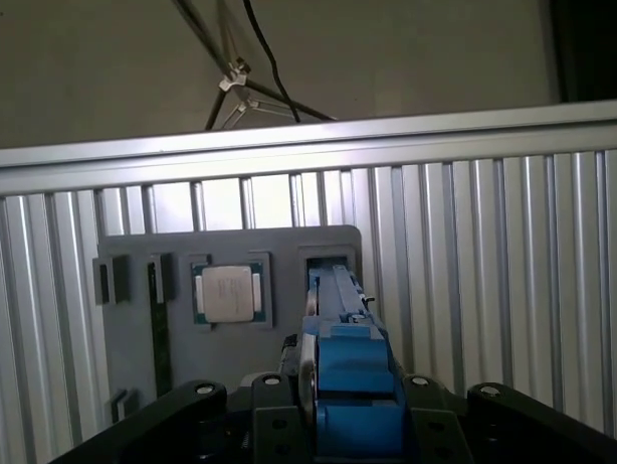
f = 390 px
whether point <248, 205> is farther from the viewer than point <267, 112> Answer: No.
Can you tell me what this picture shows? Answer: A gripper with blue parts reaches toward a gray holder carrying computer parts, including a processor, on a ridged metallic surface.
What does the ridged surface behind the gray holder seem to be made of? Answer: Metal, probably aluminum.
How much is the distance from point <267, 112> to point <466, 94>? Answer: 55 cm.
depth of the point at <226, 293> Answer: 29 cm.
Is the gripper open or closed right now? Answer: It looks closed, or nearly so.
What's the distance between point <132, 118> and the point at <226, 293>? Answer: 98 cm.
